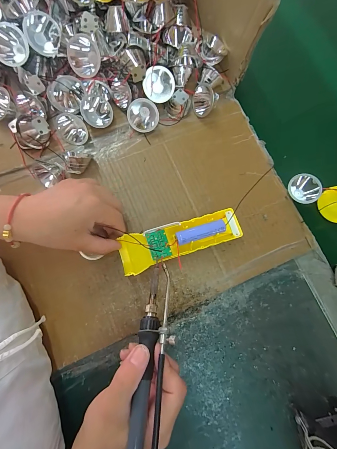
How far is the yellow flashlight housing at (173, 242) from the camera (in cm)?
29.6
